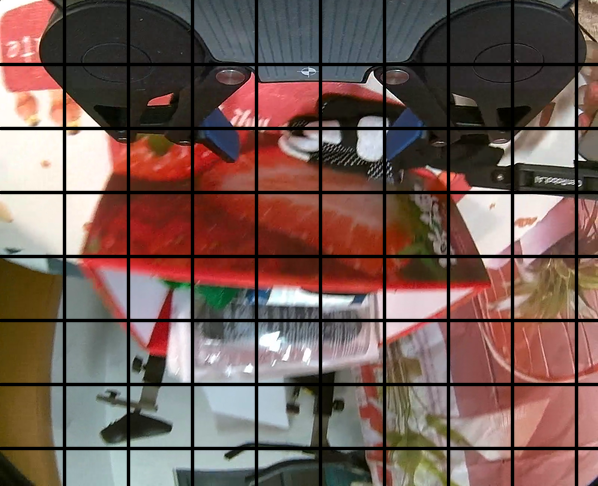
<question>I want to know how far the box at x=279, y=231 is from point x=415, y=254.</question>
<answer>9.9cm</answer>
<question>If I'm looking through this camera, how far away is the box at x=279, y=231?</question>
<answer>15.5cm</answer>
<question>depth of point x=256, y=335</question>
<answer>28.9cm</answer>
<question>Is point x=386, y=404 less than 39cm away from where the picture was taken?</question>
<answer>no</answer>
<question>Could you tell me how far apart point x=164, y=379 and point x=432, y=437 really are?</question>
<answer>95.5cm</answer>
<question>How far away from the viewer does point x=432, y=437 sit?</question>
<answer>48.7cm</answer>
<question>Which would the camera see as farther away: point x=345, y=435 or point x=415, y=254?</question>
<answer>point x=345, y=435</answer>
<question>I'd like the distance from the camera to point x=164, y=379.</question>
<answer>86.0cm</answer>
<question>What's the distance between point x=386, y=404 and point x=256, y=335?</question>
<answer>60.6cm</answer>
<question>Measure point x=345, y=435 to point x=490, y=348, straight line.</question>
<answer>74.5cm</answer>
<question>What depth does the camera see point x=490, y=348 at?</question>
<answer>44.0cm</answer>
